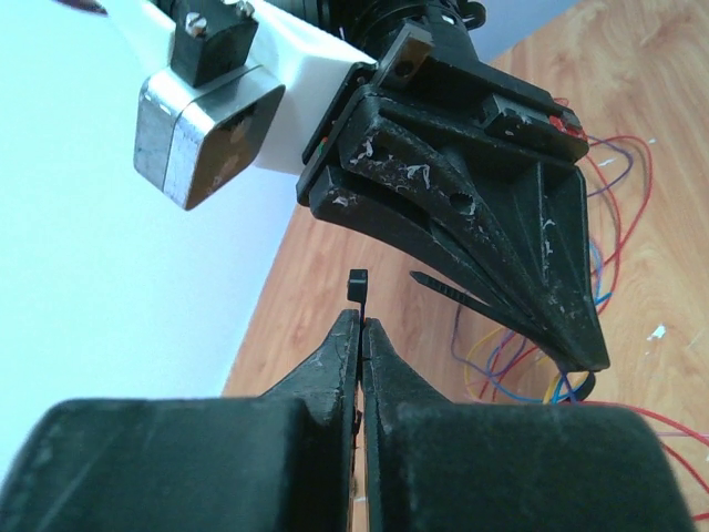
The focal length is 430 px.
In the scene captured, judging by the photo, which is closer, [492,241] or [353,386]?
[353,386]

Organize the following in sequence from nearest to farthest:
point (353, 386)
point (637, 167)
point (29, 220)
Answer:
point (353, 386) < point (637, 167) < point (29, 220)

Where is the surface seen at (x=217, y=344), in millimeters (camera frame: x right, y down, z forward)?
(-215, 111, 647)

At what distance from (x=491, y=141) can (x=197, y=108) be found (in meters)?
0.097

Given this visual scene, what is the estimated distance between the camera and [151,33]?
0.114m

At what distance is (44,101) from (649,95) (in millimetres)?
710

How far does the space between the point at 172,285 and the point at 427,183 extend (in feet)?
1.869

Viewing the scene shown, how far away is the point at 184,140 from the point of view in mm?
121

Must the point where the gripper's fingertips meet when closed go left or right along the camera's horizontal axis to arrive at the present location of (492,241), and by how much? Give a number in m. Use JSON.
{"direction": "right", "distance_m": 0.046}

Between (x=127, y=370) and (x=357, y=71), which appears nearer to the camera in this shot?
(x=357, y=71)

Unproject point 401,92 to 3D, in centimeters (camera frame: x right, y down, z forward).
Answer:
(1.3, -5.8, 14.2)

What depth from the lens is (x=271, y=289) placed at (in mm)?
682

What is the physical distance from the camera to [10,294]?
488mm

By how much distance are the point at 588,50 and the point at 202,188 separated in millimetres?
463

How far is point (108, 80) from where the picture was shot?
2.151 feet

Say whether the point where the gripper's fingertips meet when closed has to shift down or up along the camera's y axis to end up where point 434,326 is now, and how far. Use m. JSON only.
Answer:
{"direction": "down", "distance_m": 0.031}

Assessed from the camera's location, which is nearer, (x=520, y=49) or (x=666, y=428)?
(x=666, y=428)

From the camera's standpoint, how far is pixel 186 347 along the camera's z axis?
61.2 cm

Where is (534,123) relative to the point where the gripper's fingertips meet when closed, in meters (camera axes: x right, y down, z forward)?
(0.063, -0.071, 0.006)

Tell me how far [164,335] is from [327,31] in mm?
521

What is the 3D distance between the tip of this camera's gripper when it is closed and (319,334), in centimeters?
36.9

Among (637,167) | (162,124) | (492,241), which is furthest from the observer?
(637,167)

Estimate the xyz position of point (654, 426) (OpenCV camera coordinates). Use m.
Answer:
(0.154, 0.082, 0.225)

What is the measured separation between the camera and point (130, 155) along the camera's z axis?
64.3 centimetres

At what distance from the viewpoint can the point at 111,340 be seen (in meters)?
0.546

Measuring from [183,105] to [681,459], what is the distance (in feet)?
0.868

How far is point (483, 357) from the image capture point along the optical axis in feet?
1.074
